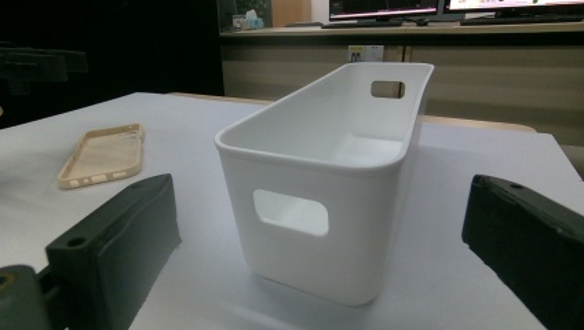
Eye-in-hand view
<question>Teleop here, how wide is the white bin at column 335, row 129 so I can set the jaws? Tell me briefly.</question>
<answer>The breadth of the white bin at column 335, row 129 is about 9.0 cm.</answer>
